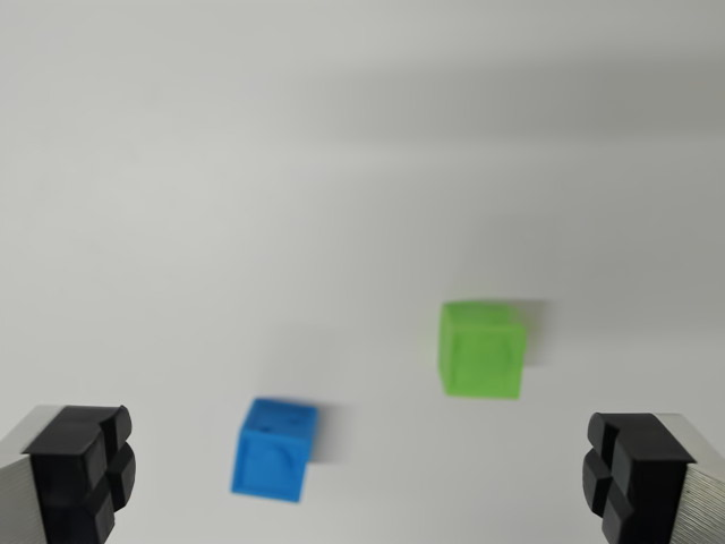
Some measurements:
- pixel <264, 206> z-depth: 43.6 centimetres
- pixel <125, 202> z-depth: 43.7 centimetres
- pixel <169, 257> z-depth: 44.7 centimetres
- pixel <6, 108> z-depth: 42.0 centimetres
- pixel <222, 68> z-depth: 41.1 centimetres
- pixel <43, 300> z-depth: 45.8 centimetres
